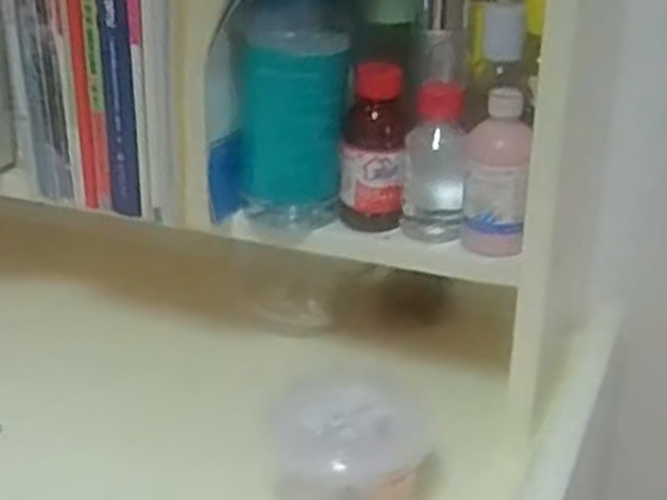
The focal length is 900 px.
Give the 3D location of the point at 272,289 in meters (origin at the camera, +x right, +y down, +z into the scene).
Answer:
(-0.050, 0.033, 0.739)

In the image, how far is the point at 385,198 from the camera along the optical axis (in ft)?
1.93

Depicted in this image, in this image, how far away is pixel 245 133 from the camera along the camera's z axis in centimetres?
58.6

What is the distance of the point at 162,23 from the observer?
55.2 centimetres

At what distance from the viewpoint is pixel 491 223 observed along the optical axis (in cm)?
55.7

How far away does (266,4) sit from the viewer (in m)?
0.57

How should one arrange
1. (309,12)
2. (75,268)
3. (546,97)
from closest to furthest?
(546,97), (309,12), (75,268)

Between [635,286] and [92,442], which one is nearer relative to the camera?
[92,442]

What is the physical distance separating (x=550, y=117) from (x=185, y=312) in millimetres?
408

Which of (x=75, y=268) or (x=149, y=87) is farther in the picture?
(x=75, y=268)

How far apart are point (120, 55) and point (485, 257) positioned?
26.5cm

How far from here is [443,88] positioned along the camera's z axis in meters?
0.56

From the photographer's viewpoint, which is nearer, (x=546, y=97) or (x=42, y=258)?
(x=546, y=97)

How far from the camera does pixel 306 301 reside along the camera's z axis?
73.5cm

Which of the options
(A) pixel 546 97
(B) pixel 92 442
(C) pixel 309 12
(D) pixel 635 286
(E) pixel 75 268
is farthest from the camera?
(E) pixel 75 268

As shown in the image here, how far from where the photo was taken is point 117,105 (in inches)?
23.36

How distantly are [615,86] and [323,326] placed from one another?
29.7 cm

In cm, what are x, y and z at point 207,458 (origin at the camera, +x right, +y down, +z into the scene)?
(-8.6, 14.3, 62.1)

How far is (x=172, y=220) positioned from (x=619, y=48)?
13.84 inches

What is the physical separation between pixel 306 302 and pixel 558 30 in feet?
1.07

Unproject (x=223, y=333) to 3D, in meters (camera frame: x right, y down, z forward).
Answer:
(-0.092, 0.070, 0.758)

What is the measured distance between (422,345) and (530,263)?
0.752 ft

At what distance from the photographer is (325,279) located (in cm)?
73.4
